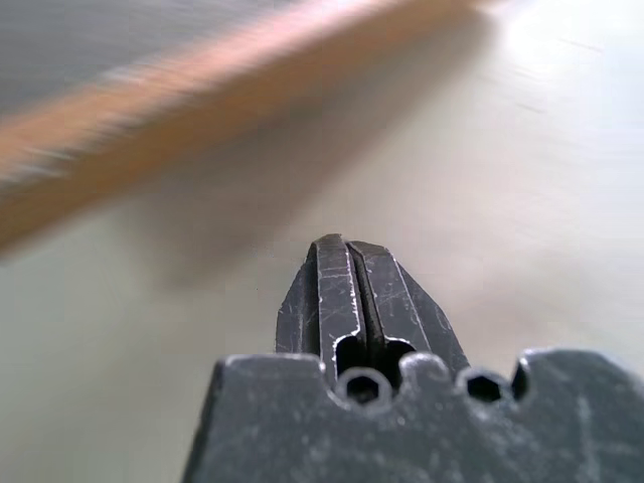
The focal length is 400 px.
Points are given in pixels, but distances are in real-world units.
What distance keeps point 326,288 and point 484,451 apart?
0.120ft

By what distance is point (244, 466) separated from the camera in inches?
1.62

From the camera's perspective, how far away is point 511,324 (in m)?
0.105

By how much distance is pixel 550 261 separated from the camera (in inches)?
4.42

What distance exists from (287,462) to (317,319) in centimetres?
2.8

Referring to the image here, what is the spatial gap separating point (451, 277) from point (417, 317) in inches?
1.89

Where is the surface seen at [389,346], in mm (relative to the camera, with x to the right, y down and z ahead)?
(12, 17, 63)

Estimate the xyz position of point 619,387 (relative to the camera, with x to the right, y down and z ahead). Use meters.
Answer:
(0.037, 0.018, 0.048)

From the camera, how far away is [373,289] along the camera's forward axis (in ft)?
0.239

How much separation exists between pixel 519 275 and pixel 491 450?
0.077 metres

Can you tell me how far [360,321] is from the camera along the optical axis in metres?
0.066

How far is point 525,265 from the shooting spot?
11.2 cm

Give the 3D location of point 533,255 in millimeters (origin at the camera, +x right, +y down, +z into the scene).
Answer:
(62, 4, 113)

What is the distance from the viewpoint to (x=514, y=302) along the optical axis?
0.353 ft

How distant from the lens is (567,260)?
11.2cm

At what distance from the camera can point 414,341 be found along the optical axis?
6.3cm

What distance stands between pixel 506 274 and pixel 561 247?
0.020 m
